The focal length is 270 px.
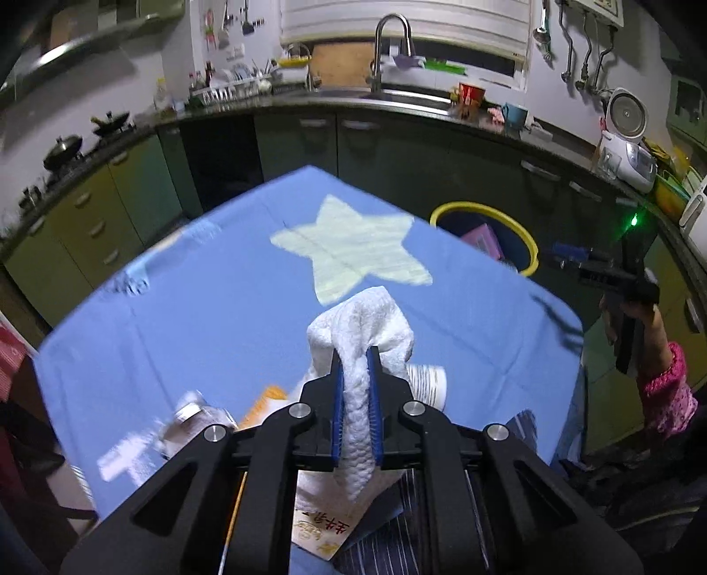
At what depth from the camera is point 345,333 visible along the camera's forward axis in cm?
11.3

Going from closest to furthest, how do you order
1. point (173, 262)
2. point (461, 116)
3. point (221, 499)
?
point (221, 499) < point (173, 262) < point (461, 116)

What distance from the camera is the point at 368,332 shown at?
120mm

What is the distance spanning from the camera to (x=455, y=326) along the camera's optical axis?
0.277 m

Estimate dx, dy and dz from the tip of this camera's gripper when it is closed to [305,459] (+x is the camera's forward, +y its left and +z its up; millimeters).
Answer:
(-70, 11, -9)

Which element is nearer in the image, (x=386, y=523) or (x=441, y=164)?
(x=386, y=523)

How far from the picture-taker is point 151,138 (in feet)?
3.709

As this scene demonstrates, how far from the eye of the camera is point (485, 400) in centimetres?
22.0

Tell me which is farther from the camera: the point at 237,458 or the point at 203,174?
the point at 203,174

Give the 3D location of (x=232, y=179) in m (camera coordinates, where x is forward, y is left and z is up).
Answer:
(1.232, 0.612, 0.583)

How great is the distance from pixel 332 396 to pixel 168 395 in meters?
0.237

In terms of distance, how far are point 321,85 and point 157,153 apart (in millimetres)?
1082

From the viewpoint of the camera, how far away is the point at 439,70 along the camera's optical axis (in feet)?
3.026

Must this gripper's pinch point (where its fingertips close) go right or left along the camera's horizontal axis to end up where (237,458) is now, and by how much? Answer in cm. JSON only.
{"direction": "left", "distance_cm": 3.1}

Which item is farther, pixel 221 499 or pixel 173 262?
pixel 173 262

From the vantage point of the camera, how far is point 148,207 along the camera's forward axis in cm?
133.4

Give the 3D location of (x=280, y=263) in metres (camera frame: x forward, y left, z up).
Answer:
(0.340, 0.089, 0.037)

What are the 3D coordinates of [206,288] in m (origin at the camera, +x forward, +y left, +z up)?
(0.311, 0.183, 0.005)

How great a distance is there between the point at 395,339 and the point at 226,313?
0.750 ft

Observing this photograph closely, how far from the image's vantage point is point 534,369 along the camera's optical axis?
237 mm

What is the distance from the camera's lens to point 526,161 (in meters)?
0.639

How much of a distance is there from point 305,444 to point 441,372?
158 millimetres

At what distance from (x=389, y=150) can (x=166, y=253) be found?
0.763m

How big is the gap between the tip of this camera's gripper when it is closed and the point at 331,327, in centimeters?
2.5

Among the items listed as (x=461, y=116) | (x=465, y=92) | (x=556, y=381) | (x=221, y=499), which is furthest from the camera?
(x=465, y=92)

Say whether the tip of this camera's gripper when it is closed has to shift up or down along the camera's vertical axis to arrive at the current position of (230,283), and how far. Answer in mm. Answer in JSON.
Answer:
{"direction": "up", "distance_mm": 46}

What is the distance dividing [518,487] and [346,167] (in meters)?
1.041
